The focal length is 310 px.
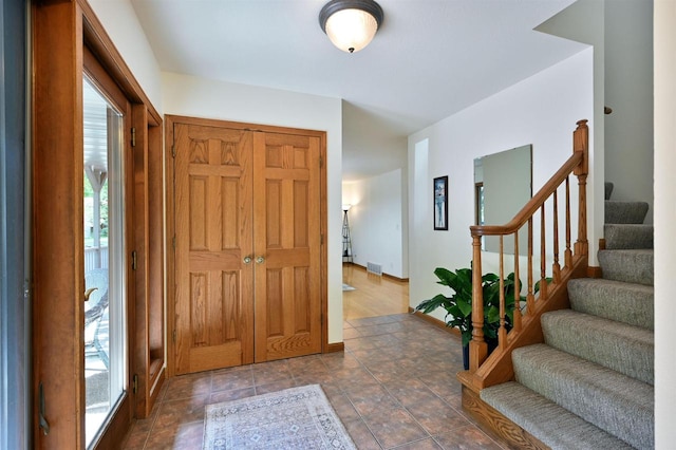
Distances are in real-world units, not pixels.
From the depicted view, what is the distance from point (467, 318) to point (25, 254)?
2520 millimetres

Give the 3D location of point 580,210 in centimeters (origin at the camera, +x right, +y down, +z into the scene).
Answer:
(175, -10, 222)

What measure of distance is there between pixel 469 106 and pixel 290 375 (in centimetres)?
312

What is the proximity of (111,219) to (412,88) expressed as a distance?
251cm

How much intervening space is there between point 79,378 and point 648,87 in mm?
4473

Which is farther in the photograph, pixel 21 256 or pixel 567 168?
pixel 567 168

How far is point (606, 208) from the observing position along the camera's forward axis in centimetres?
246

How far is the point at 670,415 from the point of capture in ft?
2.66

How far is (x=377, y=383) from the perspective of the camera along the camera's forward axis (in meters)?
2.36

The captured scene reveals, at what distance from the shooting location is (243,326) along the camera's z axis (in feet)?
8.77

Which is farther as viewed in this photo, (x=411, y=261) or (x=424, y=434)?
(x=411, y=261)

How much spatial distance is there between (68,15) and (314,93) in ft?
6.61

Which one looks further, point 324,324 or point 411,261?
point 411,261

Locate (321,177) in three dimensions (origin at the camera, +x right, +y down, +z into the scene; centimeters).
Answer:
(-16, -45, 292)

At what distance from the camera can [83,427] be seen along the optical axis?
3.67ft

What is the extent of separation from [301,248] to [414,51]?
1832mm

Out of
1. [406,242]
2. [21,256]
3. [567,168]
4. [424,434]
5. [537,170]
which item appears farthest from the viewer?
[406,242]

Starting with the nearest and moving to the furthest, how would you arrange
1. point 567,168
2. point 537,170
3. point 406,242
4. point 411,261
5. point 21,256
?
1. point 21,256
2. point 567,168
3. point 537,170
4. point 411,261
5. point 406,242

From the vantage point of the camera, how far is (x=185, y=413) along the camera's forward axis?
2.00 m

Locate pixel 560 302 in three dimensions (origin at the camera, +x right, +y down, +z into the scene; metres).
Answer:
(1.54, 0.54, 2.13)

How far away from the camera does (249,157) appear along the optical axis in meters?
2.69

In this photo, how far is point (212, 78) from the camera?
8.46 feet

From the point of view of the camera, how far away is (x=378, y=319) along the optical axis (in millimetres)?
3986
